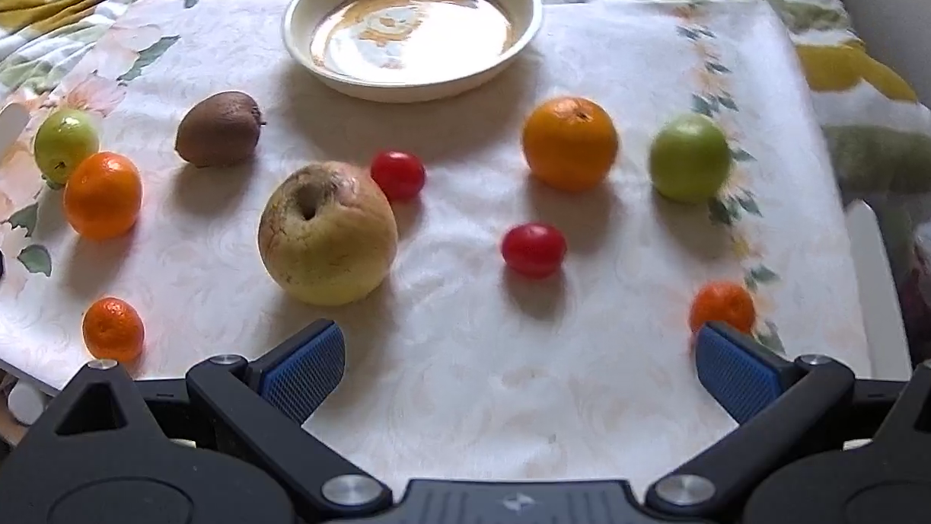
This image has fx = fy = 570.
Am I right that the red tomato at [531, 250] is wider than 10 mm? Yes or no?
Yes
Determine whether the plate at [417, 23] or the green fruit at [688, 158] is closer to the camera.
The green fruit
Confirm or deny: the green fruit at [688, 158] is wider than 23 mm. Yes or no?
Yes
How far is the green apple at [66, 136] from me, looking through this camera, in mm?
298 mm
